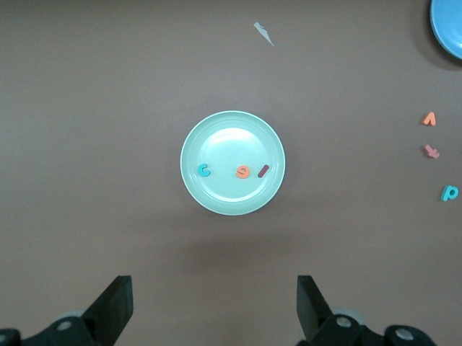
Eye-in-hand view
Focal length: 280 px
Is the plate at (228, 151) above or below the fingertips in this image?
above
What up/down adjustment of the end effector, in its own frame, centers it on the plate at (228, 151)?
77 millimeters up
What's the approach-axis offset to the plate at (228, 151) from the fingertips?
roughly 387 millimeters
